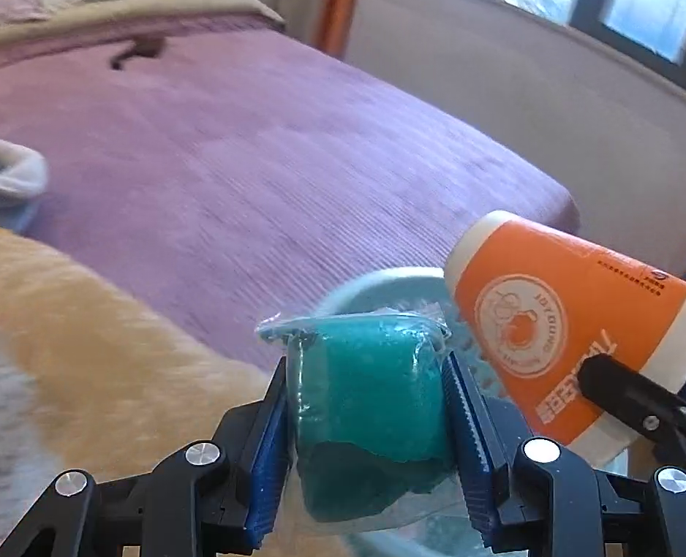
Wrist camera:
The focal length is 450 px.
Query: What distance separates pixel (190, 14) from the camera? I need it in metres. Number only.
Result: 1.358
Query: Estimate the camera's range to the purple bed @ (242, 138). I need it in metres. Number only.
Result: 0.844
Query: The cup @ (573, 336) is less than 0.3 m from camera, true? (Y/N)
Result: Y
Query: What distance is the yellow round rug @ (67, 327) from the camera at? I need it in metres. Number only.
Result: 0.222
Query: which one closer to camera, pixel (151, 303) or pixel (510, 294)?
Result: pixel (510, 294)
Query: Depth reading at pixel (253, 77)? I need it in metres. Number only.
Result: 1.136
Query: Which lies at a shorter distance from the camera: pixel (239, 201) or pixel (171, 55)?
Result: pixel (239, 201)
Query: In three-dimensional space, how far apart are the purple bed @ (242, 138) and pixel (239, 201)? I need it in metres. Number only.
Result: 0.225
